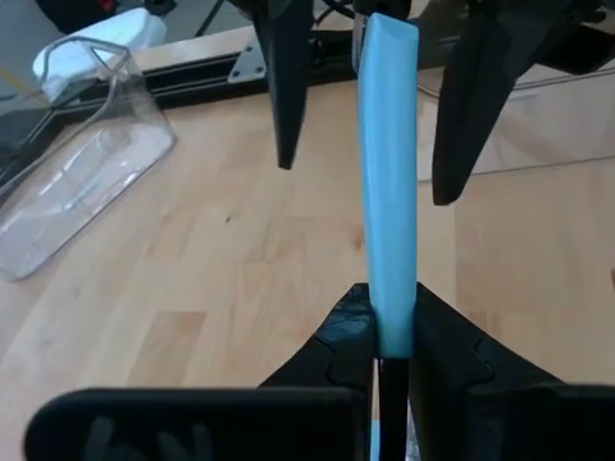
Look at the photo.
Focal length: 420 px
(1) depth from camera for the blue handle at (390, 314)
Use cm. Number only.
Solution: 8.7
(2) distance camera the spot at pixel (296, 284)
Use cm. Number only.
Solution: 31.9
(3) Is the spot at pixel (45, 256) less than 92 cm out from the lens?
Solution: yes
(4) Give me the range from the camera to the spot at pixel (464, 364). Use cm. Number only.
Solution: 6.2
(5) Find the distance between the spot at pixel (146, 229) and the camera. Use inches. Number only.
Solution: 16.5
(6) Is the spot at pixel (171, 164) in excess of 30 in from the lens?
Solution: no
